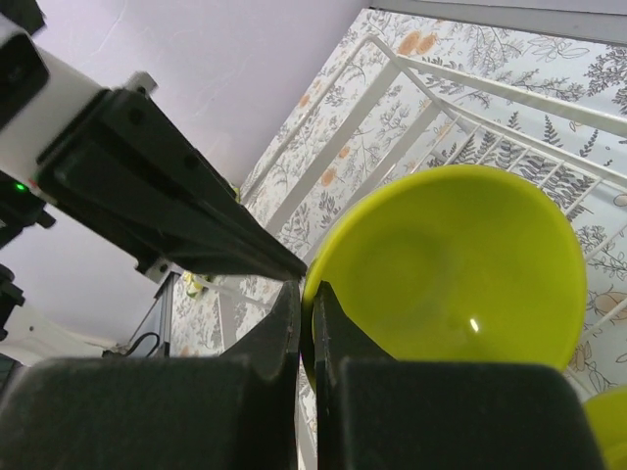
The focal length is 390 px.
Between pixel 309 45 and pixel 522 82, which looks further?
pixel 309 45

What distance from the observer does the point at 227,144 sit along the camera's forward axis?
798 millimetres

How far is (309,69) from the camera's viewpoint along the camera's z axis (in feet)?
2.476

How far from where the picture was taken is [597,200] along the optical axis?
240mm

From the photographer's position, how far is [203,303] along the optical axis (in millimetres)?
703

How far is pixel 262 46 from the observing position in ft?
2.346

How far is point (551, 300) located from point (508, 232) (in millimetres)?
31

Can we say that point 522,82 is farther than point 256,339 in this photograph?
Yes

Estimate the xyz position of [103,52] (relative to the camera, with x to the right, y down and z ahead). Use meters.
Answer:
(-0.366, -0.325, 0.661)

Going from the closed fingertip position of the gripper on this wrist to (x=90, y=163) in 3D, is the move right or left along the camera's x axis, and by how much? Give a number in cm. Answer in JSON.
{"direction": "left", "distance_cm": 9.7}

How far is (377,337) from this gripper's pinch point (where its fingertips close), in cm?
4.7

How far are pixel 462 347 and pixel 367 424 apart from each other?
15.8 cm

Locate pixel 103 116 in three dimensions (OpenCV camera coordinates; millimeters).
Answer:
(-96, -56, 173)

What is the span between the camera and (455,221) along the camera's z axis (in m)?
0.160

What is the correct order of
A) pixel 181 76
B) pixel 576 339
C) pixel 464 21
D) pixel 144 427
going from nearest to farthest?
pixel 144 427, pixel 576 339, pixel 464 21, pixel 181 76

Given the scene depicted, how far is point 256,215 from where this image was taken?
675 millimetres

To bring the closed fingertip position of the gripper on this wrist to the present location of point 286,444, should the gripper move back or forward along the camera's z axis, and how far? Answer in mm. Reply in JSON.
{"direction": "back", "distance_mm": 85}

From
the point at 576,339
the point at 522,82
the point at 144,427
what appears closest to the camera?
the point at 144,427

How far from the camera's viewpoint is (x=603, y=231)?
0.754ft

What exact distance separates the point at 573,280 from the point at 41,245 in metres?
0.968

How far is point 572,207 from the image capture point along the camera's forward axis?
9.82 inches

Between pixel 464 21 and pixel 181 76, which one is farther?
pixel 181 76

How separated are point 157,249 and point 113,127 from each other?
70 mm

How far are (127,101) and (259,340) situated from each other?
14.1 centimetres

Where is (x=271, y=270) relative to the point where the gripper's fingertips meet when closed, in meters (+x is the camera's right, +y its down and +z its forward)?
(-0.020, -0.003, 0.051)

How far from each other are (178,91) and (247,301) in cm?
43.3

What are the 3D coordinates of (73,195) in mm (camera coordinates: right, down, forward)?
(-112, -21, 178)
